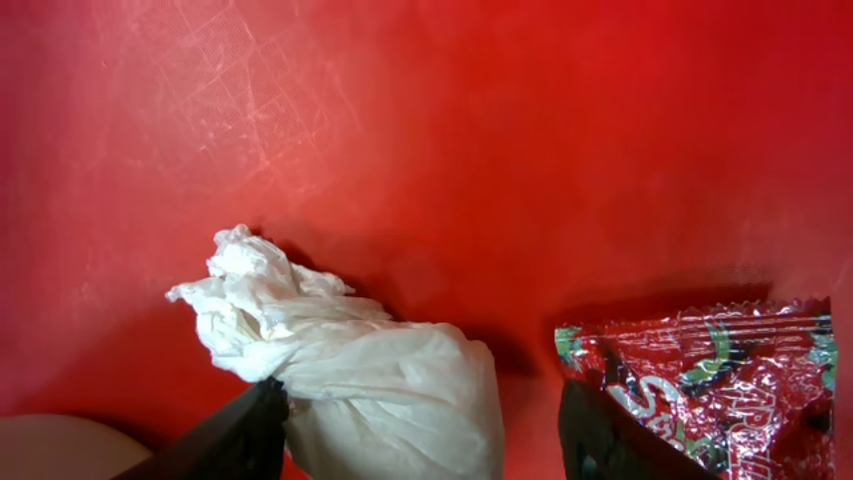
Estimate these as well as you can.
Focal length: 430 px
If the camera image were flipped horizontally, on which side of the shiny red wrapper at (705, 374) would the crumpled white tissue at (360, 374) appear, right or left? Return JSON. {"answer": "right"}
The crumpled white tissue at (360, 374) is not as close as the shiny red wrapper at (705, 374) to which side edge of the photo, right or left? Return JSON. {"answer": "right"}
